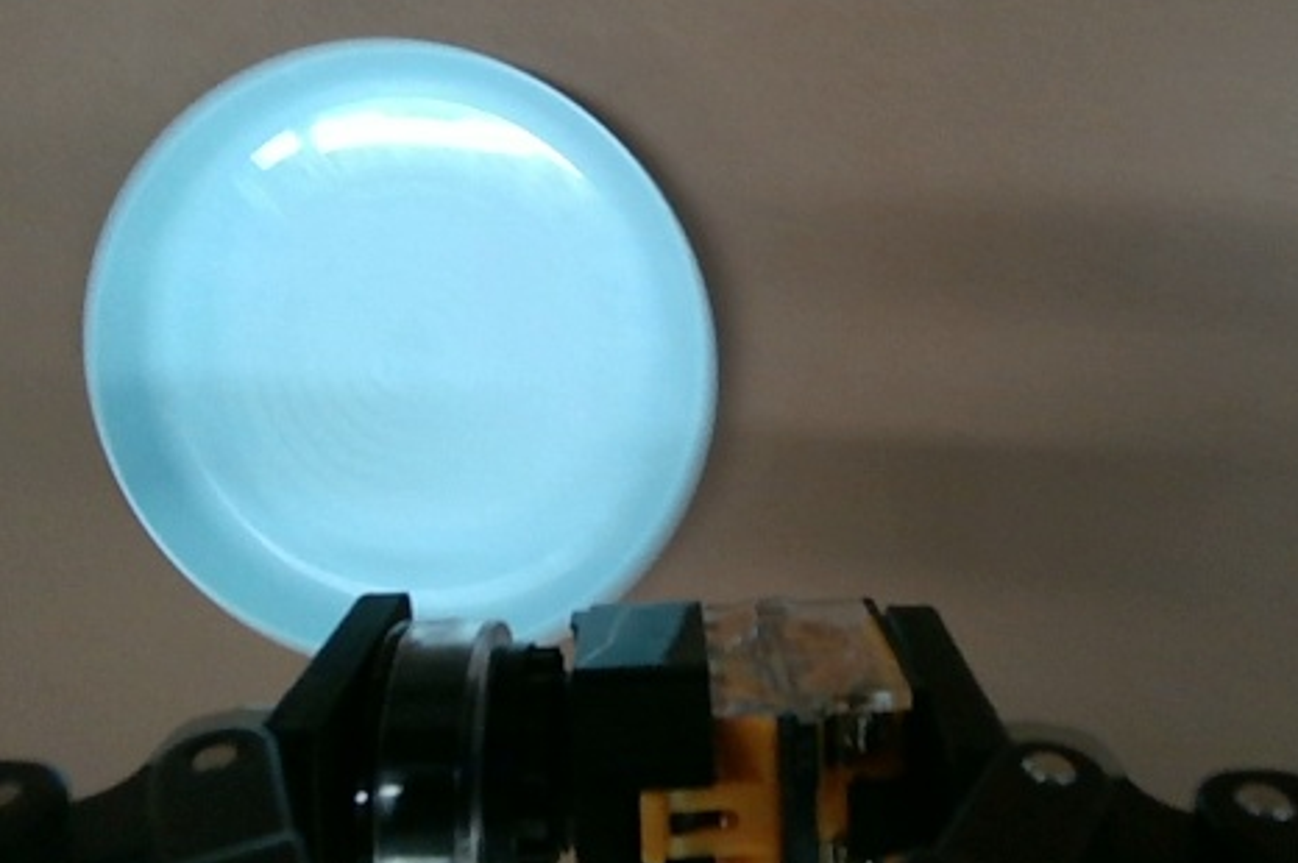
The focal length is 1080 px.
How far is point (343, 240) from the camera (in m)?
0.32
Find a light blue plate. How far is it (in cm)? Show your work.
Position in the image: (402, 327)
Edge pixels: (84, 355), (711, 326)
Apparent size = sqrt((711 - 84)^2 + (355 - 326)^2) = 628 px
True size: about 18.3 cm
Depth = focal length * true size / apparent size = 1080 * 18.3 / 628 = 31.5 cm
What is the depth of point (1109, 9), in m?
0.31
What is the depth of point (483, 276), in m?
0.32
